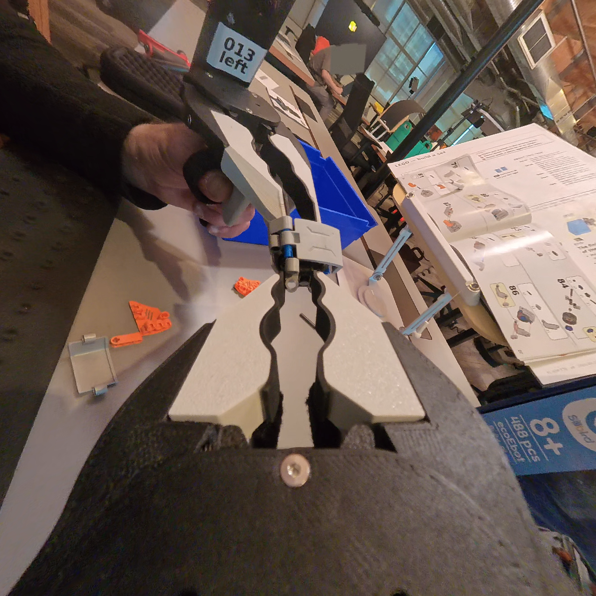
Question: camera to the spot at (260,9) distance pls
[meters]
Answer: ~0.168m

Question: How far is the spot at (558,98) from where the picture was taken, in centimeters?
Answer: ~456.8cm

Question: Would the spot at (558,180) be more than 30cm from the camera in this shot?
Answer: yep

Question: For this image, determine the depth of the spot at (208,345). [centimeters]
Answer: ~8.3cm

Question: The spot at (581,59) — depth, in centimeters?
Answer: ~430.5cm

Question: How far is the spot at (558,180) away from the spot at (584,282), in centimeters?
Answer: ~19.9cm

